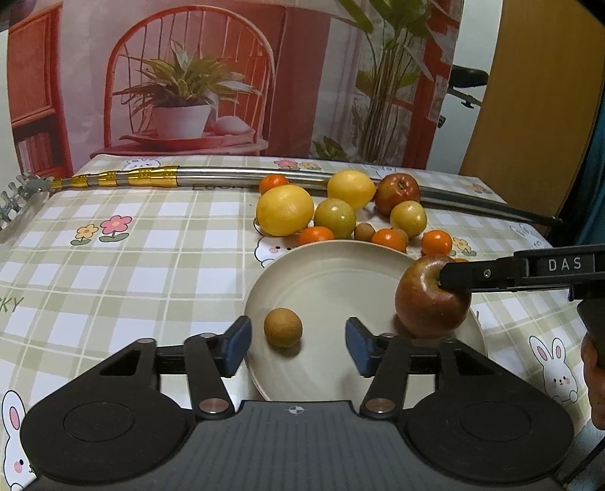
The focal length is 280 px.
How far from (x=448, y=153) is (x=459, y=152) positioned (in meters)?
0.06

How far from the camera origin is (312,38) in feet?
1.79

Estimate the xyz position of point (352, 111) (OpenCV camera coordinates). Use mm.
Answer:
(142, -395, 696)

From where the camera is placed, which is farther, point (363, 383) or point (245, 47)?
point (245, 47)

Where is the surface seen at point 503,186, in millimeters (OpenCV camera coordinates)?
(547, -192, 610)

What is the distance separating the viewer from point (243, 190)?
394 millimetres

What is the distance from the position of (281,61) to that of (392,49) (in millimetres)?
304

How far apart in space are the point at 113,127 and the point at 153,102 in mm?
130

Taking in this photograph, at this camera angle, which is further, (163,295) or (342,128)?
(342,128)

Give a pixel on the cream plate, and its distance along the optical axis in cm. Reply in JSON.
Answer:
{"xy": [321, 276], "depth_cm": 26.1}

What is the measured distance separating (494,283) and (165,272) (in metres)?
0.27

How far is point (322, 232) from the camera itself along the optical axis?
28.1 centimetres

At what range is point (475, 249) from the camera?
36.7 centimetres

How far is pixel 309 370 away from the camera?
19.0cm

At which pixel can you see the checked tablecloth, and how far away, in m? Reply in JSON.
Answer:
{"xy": [114, 280], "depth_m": 0.237}

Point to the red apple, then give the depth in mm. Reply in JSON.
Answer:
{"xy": [431, 302], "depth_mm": 185}

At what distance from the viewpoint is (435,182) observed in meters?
0.56

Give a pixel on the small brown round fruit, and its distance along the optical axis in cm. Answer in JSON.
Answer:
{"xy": [283, 327], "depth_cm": 18.6}

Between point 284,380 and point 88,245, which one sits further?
point 88,245

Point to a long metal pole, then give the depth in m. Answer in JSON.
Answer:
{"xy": [227, 176], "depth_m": 0.382}

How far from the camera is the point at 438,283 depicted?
0.624ft

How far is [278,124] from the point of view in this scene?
0.69 meters
